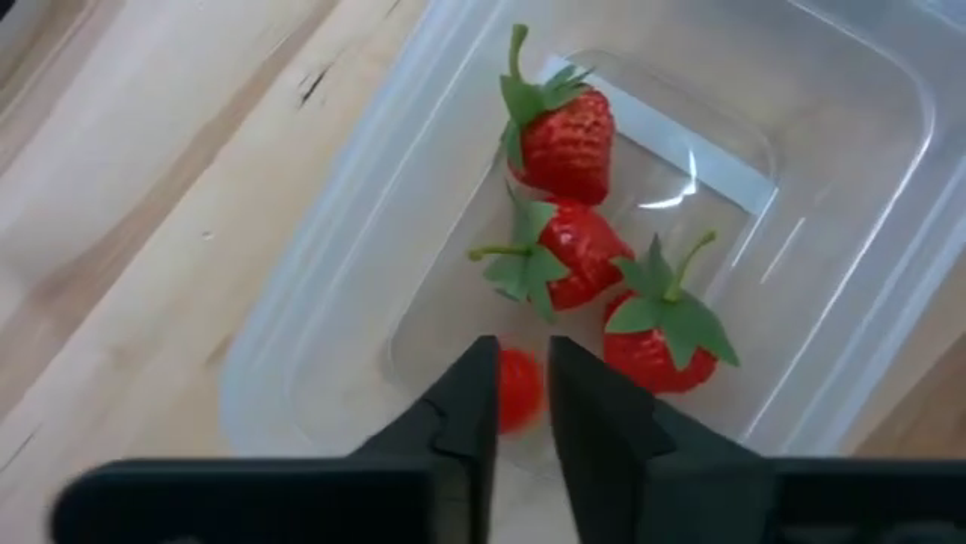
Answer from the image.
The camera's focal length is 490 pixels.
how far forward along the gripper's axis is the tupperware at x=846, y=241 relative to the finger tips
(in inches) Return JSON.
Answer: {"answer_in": 2.0}
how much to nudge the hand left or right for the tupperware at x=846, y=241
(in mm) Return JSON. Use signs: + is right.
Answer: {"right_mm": 103}
